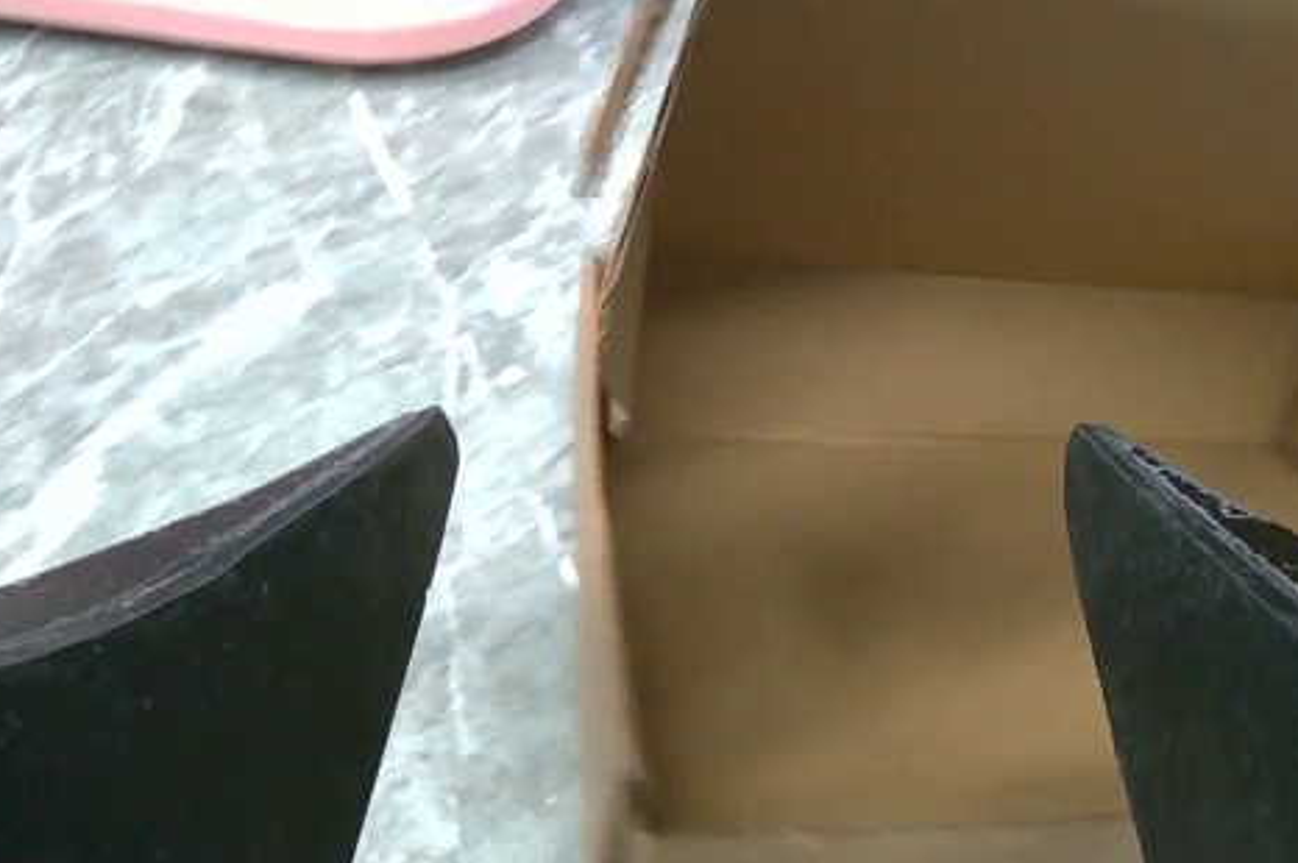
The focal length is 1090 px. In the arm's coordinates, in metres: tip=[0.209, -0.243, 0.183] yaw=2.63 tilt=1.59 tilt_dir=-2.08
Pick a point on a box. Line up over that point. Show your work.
Box: pixel (1165, 73)
Going straight down, the gripper lands at: (608, 807)
Error right in the image ≈ 0.065 m
Error up in the image ≈ 0.073 m
Image right, in the arm's axes = (cos(yaw), sin(yaw)) = (cos(2.63), sin(2.63)) = (-0.872, 0.490)
Image up, in the arm's axes = (-sin(yaw), cos(yaw)) = (-0.490, -0.872)
Move = error right × image right + error up × image up = 0.065 × (-0.872, 0.490) + 0.073 × (-0.490, -0.872) = (-0.092, -0.032) m
Target = tip + move = (0.209, -0.243) + (-0.092, -0.032) = (0.117, -0.275) m
Distance to move = √((-0.092)² + (-0.032)²) = 0.097 m
Already lined up (within 0.02 m)? 0.097 ≥ 0.02, so no
